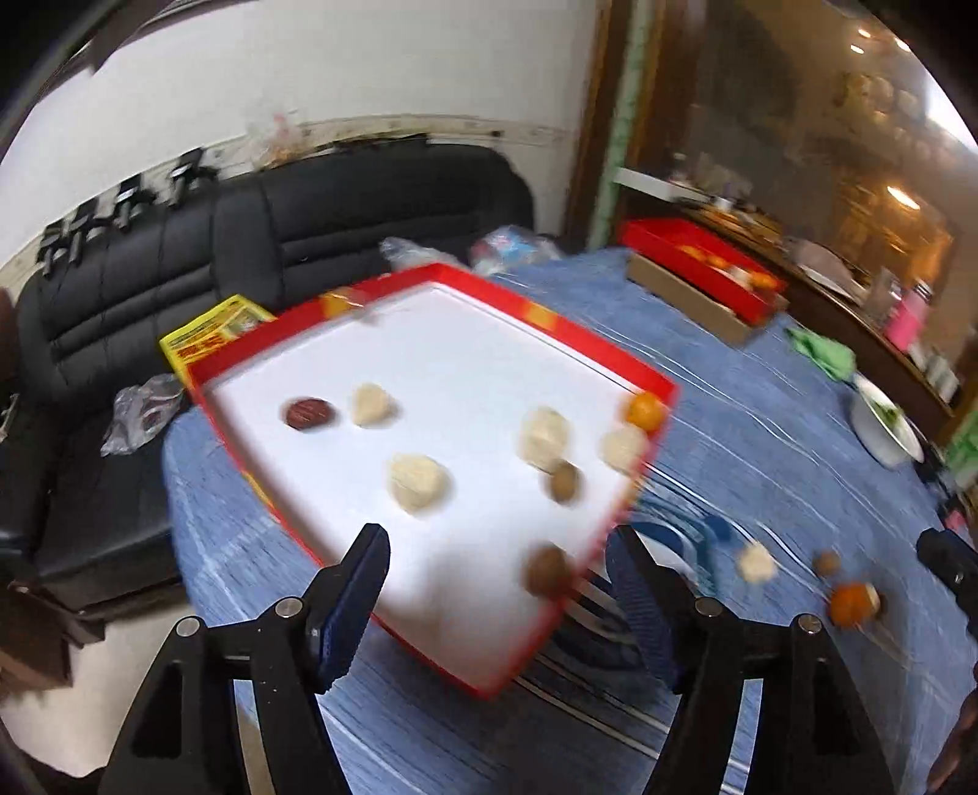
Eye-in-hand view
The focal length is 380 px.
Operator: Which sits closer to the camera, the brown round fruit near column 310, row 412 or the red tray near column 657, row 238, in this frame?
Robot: brown round fruit
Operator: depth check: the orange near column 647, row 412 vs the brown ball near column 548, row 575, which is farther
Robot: orange
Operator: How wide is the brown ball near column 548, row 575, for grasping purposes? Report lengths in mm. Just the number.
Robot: 23
